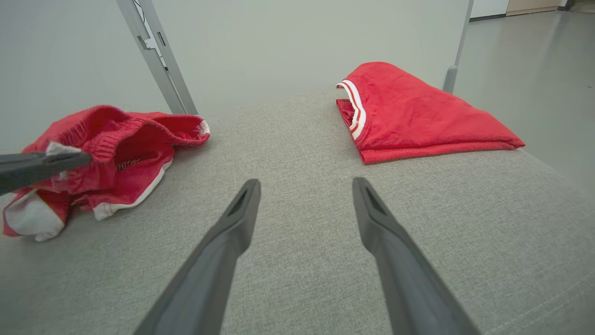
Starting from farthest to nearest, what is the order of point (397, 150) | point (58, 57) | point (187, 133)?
point (58, 57)
point (187, 133)
point (397, 150)

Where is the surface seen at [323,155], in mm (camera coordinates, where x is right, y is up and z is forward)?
(34, 14, 291)

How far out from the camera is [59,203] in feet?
0.789

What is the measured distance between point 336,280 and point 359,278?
1.8 cm

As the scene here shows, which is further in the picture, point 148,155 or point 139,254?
point 148,155

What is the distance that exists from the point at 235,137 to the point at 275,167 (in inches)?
4.11

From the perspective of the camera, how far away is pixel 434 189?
23.5 centimetres

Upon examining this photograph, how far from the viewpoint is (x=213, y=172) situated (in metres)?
0.287

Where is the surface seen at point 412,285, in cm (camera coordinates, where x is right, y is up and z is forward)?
(3.2, -3.3, 6.3)

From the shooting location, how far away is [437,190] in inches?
9.20

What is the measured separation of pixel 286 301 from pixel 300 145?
0.190 m

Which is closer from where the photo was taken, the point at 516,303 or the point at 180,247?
the point at 516,303

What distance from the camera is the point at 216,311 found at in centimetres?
6.3

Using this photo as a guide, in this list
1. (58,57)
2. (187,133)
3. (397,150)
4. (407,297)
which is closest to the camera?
(407,297)

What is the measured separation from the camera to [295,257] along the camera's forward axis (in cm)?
19.7

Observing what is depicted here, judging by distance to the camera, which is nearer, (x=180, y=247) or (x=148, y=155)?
(x=180, y=247)

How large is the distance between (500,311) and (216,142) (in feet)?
1.158

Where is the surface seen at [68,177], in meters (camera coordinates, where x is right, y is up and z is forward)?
(-0.229, -0.011, 0.222)

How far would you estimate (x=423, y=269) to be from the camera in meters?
0.065

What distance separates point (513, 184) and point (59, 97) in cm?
103.2

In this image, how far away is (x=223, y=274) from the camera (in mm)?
69

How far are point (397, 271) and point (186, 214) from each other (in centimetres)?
22.6

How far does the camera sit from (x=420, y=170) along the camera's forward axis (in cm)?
25.5
